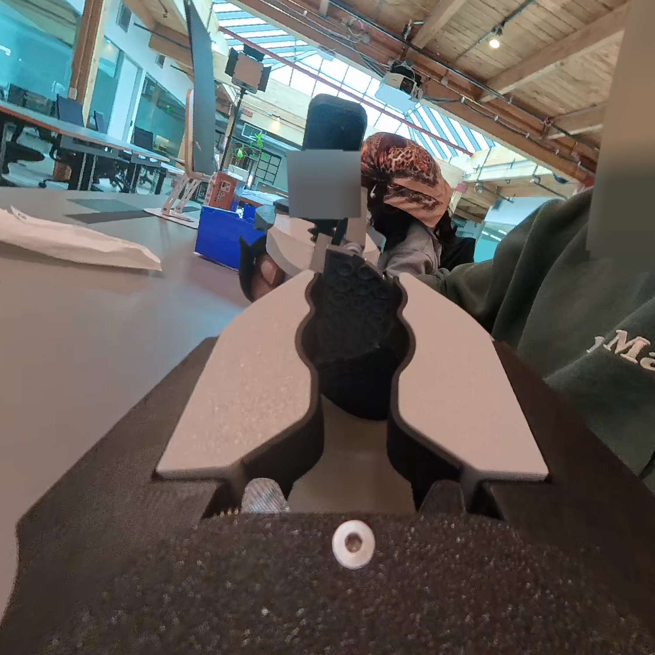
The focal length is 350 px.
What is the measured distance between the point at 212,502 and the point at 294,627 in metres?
0.024

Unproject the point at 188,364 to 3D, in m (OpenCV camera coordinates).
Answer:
(-0.032, 0.008, 0.088)

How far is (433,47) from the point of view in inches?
166.78

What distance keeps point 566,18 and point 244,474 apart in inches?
190.75

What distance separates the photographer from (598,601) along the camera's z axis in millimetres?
44

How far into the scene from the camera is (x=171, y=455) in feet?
0.225

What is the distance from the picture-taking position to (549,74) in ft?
12.198

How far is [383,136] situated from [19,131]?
3.730 m

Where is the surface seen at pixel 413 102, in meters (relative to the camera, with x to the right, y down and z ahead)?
(1.173, -3.043, 4.434)

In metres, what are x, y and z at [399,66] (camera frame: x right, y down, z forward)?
(0.931, -3.315, 4.151)

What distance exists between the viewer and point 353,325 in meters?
0.136

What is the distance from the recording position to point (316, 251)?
0.589 feet

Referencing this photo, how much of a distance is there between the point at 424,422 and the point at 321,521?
1.12 inches

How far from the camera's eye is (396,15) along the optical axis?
3.988 m

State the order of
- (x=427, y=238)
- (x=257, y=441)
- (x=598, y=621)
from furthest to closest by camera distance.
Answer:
1. (x=427, y=238)
2. (x=257, y=441)
3. (x=598, y=621)

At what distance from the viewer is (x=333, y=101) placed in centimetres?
24.4

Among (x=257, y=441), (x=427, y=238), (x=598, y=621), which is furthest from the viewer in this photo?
(x=427, y=238)

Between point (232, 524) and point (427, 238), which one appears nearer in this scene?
point (232, 524)

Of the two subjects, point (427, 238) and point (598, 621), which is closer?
point (598, 621)

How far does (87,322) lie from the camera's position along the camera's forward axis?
1.184 ft

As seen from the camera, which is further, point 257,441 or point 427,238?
point 427,238

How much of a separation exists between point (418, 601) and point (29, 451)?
9.62 inches
